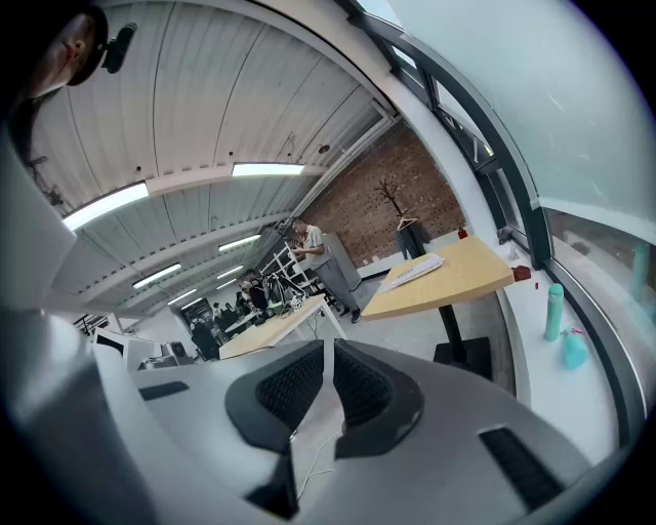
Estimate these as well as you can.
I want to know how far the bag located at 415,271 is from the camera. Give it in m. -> About 0.765 m.
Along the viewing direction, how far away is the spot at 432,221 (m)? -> About 2.582 m.
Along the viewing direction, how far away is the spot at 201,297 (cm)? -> About 484.3 cm.
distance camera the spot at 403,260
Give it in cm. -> About 326.0 cm.
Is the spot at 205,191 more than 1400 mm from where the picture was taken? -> Yep.
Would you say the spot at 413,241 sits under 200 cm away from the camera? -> Nope.
